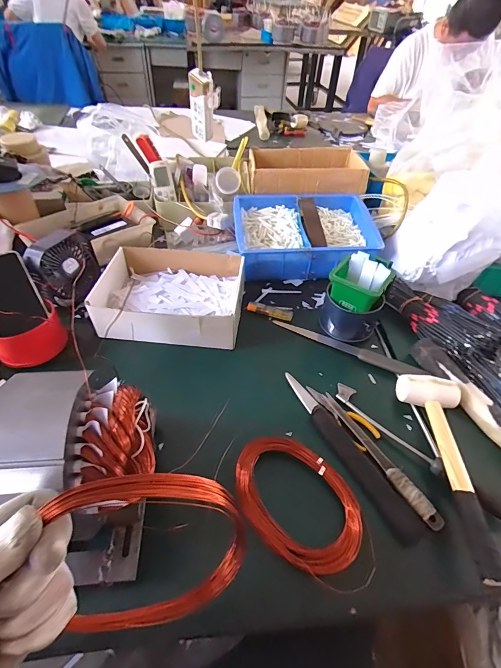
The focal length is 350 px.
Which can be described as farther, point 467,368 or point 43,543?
point 467,368

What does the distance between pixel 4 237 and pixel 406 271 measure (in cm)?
79.2

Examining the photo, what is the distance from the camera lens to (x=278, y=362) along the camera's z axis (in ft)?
1.903

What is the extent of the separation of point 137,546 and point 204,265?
47.8cm

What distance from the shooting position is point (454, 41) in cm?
148.7

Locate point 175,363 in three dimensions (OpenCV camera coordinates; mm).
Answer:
(-122, 48, 566)

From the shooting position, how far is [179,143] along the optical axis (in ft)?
3.760

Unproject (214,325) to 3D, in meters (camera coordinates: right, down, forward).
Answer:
(-0.057, -0.013, 0.550)

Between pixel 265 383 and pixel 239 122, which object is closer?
pixel 265 383

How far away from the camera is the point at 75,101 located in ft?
6.565

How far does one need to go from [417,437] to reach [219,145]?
1.120 m

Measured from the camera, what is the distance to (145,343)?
576 millimetres

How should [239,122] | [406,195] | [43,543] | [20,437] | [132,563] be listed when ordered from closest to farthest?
[43,543] < [20,437] < [132,563] < [406,195] < [239,122]

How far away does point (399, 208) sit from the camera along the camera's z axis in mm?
809

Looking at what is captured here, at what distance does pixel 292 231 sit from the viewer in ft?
2.478

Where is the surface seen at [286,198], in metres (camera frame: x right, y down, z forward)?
(0.082, -0.312, 0.803)

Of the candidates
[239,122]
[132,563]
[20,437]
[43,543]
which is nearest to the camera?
[43,543]

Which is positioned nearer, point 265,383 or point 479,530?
point 479,530

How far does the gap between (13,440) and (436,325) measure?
61.3cm

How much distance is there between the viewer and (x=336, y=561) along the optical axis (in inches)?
15.02

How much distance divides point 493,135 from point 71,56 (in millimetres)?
2388

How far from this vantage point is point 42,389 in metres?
0.302

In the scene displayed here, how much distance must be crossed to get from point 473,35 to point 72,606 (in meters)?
2.158
